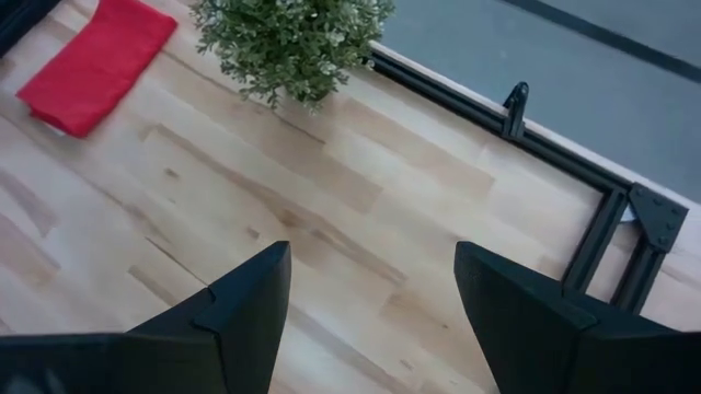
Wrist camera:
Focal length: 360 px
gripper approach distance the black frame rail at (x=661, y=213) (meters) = 0.272
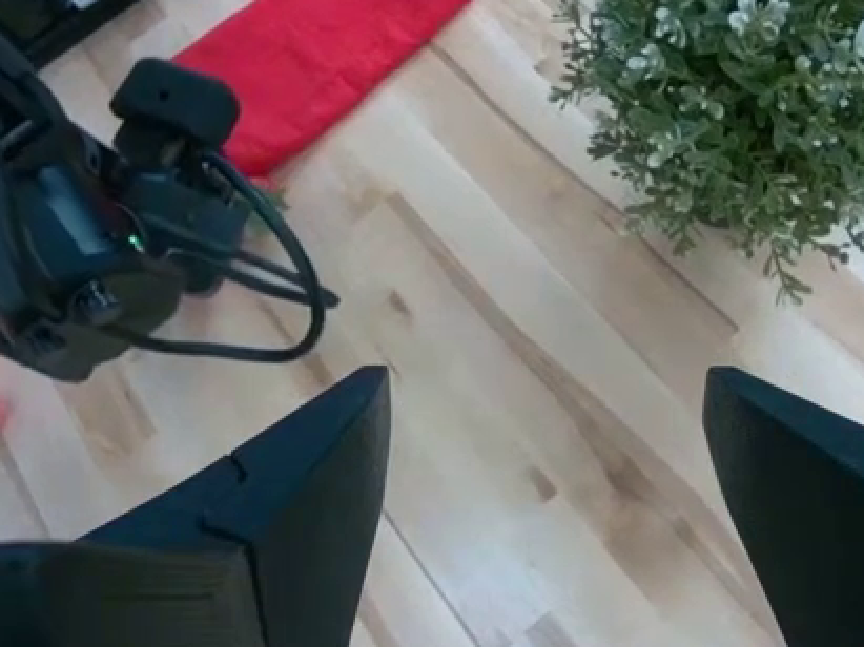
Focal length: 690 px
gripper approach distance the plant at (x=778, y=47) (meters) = 0.180
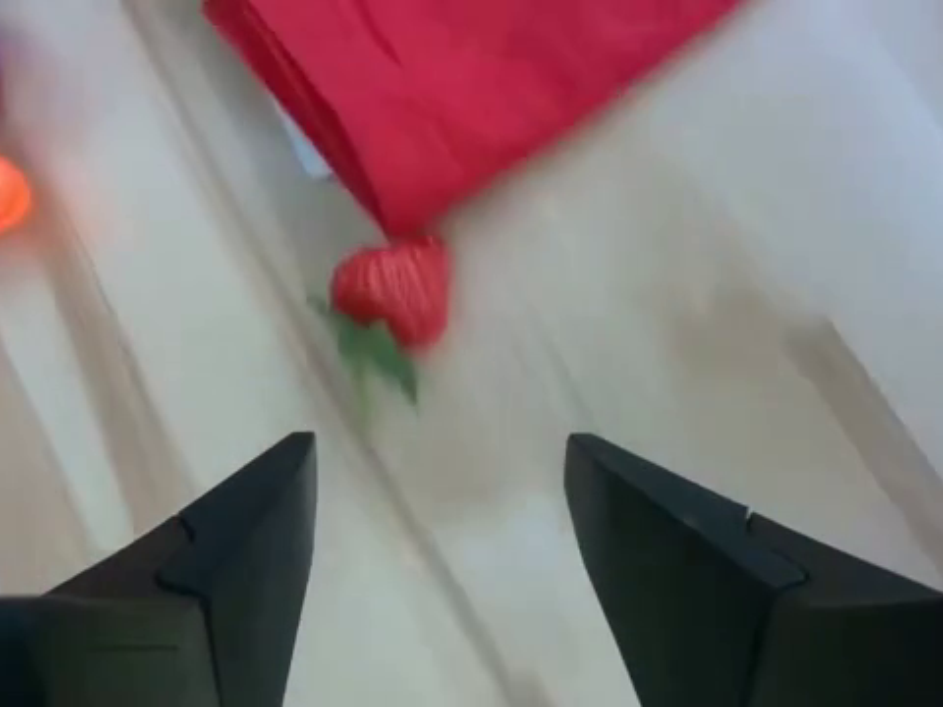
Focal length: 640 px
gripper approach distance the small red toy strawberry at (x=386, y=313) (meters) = 0.057
